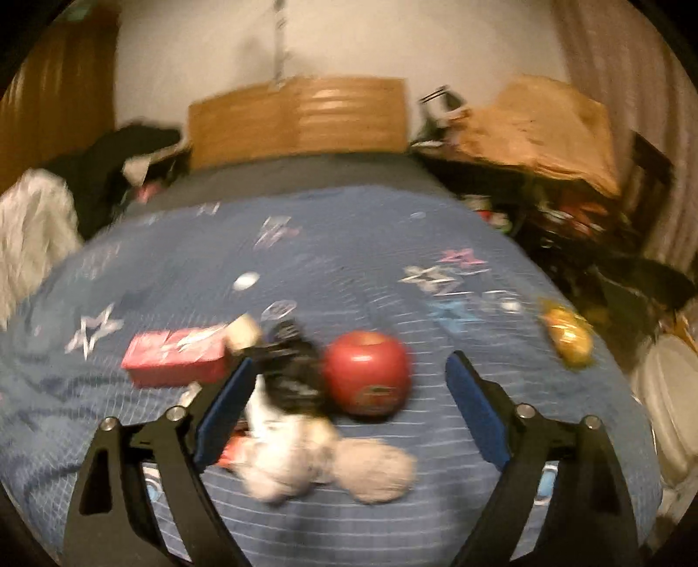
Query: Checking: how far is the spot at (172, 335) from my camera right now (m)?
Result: Roughly 0.253 m.
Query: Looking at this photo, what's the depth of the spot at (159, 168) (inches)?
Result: Roughly 47.8 in.
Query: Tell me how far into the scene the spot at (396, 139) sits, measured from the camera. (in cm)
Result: Roughly 152.1 cm.
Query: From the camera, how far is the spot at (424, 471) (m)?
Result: Roughly 0.170 m.
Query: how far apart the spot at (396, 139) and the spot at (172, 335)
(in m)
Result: Roughly 1.696 m.
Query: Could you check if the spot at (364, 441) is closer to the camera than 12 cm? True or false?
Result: False.
